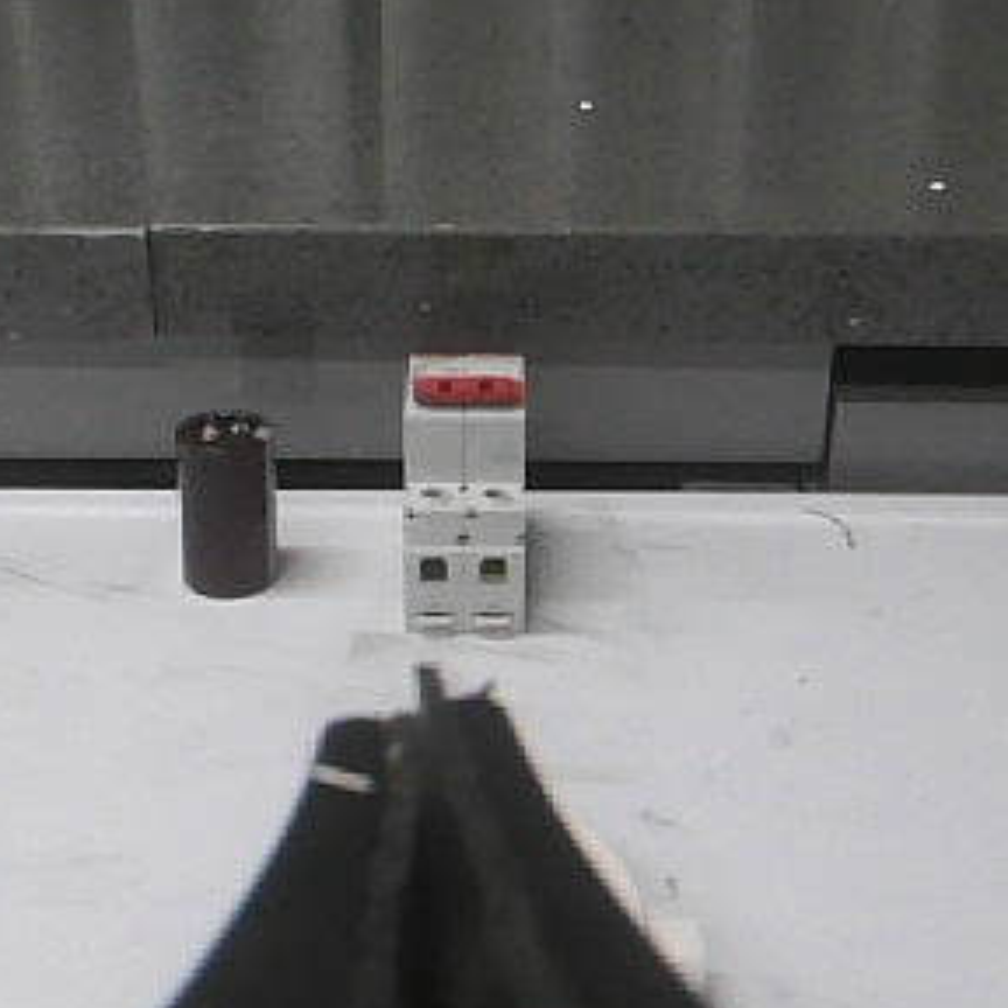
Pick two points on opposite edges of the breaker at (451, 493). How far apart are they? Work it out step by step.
True size ≈ 3.5 cm
Opposite edges: (404, 493), (526, 493)
Size in pixels = 526 - 404 = 122 px
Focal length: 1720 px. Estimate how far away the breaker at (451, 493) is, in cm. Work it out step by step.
Distance = focal length × true size / size in pixels = 1720 × 3.5 / 122 = 49.3 cm
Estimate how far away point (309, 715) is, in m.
0.473
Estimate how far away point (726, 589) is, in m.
0.530
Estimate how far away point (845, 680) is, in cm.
48.5
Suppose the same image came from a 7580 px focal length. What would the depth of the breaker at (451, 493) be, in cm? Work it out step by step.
Distance = focal length × true size / size in pixels = 7580 × 3.5 / 122 = 217.5 cm
